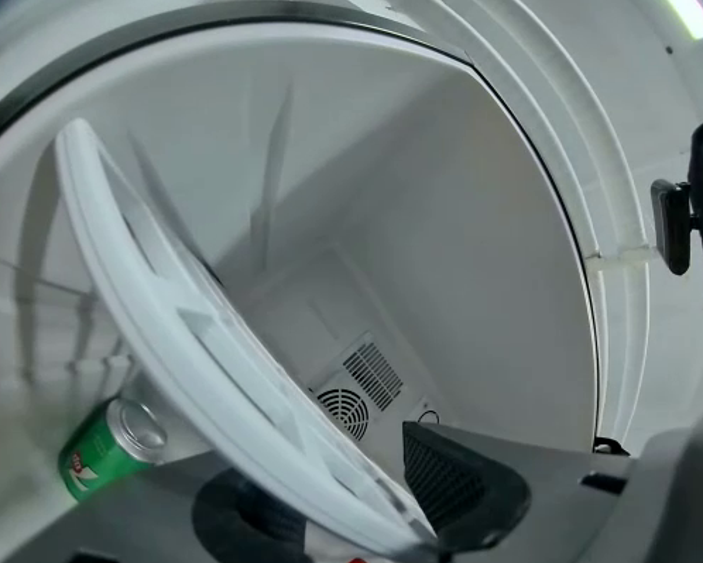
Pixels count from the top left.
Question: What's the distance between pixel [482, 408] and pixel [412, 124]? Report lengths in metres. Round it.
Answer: roughly 0.30 m

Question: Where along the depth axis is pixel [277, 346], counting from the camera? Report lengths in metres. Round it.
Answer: roughly 0.21 m

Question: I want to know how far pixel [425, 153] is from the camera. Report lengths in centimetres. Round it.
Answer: roughly 12 cm

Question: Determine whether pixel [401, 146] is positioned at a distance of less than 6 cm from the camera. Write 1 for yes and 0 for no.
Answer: 0

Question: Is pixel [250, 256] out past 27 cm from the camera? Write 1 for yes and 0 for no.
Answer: 0

